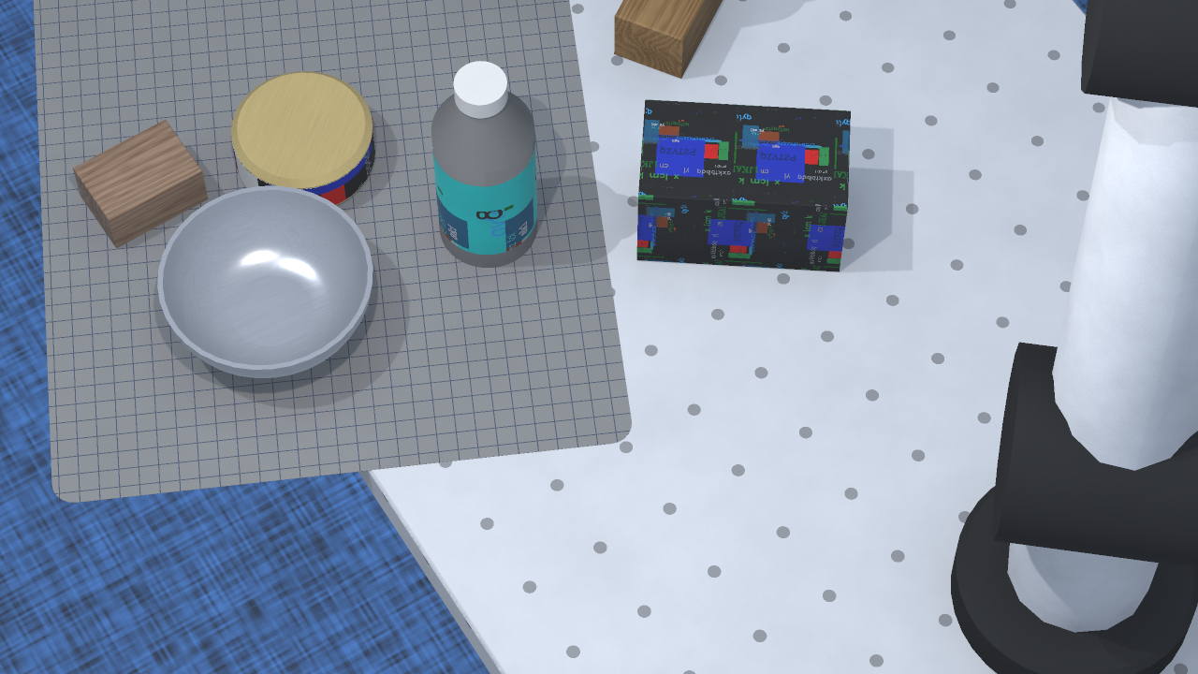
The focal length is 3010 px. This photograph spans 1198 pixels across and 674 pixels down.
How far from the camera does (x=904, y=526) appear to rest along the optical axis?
1.710m

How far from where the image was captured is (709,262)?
1794 millimetres

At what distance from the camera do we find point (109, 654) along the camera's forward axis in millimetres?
2552

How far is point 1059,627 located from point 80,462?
1.848ft

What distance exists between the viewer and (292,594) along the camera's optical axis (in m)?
2.580

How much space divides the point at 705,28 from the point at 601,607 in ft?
1.307

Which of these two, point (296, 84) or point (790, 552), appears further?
point (296, 84)

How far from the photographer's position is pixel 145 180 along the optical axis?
1788 mm

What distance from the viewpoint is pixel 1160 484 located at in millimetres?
1493

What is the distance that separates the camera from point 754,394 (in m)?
1.753

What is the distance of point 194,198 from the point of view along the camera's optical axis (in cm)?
181.0

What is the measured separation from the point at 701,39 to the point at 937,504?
1.142ft

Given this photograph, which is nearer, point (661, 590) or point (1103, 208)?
point (1103, 208)

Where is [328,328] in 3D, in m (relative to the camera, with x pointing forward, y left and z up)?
(1.766, 0.159, 0.005)

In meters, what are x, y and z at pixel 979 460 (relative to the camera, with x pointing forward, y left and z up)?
(1.731, -0.219, -0.071)

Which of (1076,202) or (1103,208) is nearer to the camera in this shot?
(1103,208)

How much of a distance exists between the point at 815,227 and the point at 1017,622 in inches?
10.50
